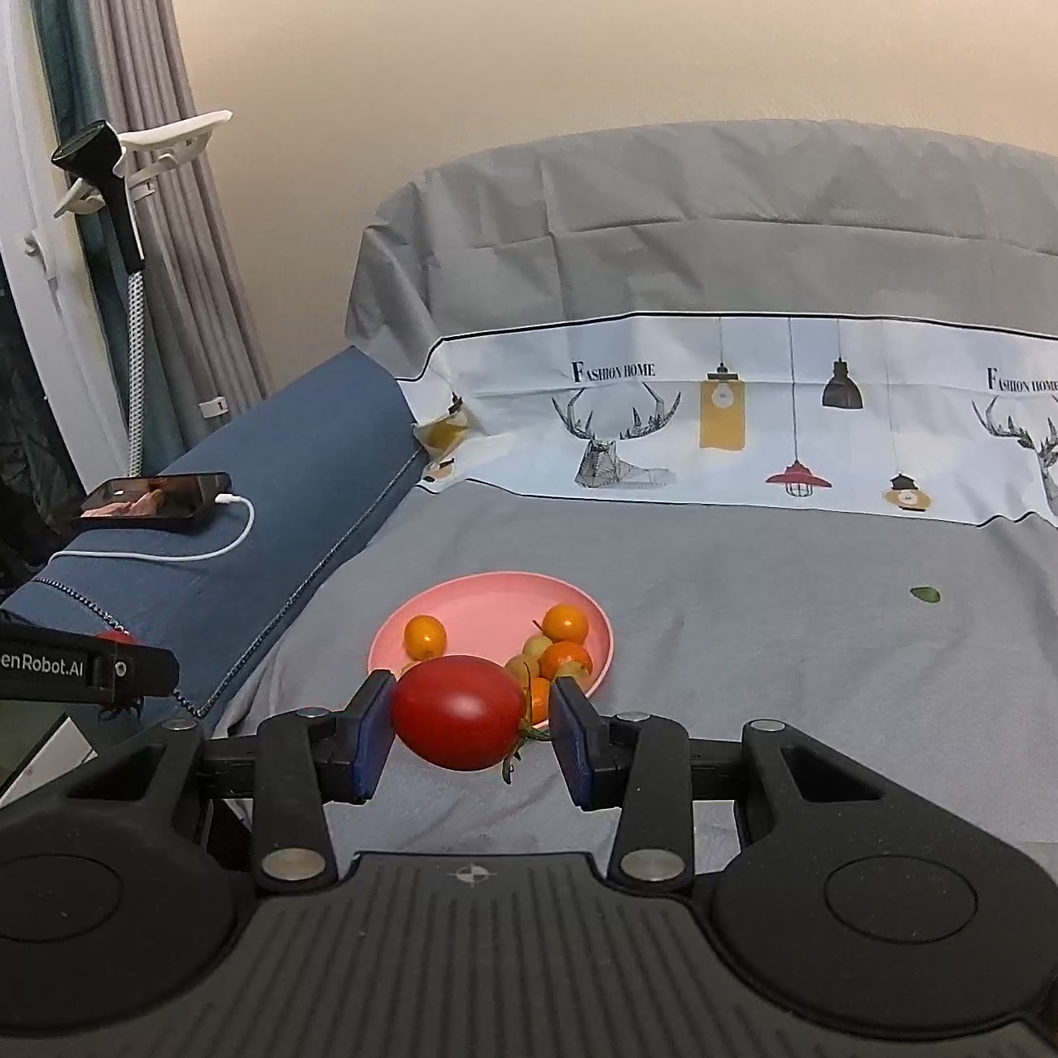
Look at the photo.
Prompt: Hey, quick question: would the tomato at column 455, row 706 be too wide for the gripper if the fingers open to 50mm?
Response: no

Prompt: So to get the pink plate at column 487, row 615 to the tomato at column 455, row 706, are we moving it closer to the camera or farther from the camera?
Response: closer

